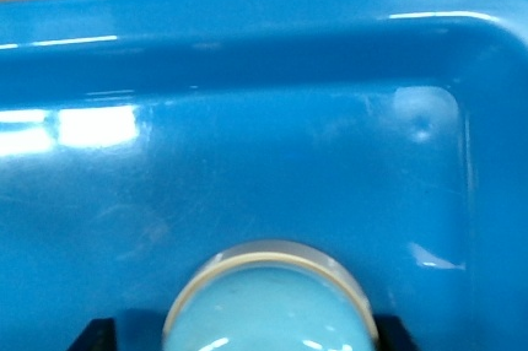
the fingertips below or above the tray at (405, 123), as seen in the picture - below
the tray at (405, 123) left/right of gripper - right
